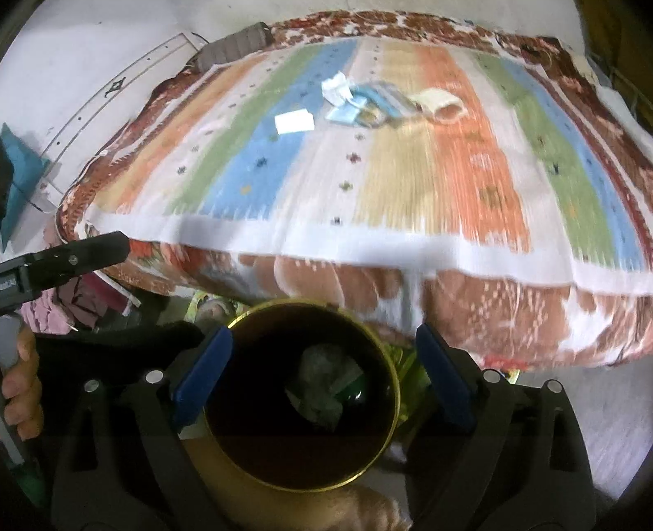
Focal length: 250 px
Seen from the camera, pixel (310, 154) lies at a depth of 34 cm.
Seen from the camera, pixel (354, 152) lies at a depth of 33 cm.
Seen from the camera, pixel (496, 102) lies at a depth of 36 cm.
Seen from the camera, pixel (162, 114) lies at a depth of 65 cm.
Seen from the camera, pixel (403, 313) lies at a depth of 27 cm.
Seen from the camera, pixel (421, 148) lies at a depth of 32 cm.
